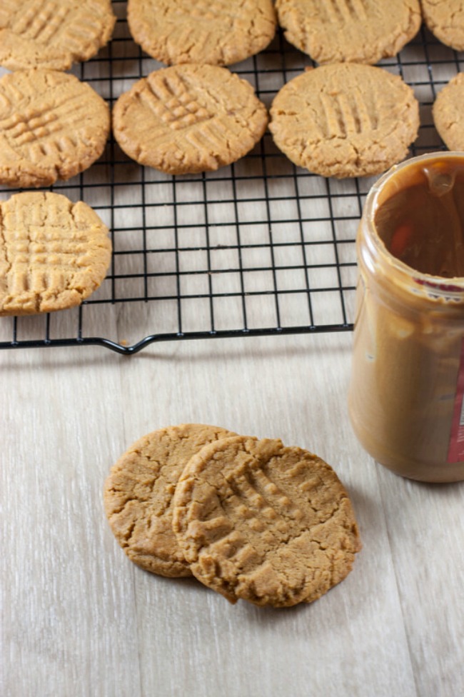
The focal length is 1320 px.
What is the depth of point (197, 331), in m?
0.54
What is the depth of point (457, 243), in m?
0.46
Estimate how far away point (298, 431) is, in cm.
52.2
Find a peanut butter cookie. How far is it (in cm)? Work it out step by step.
Location: (264, 521)
Edge pixels: (180, 478), (351, 567)
Size in pixels = √((351 − 180)² + (567 − 478)²) = 193 px
Real size ≈ 7.0 cm
Distance from the camera = focal length × real size / size in pixels = 1320 × 7.0 / 193 = 47.9 cm
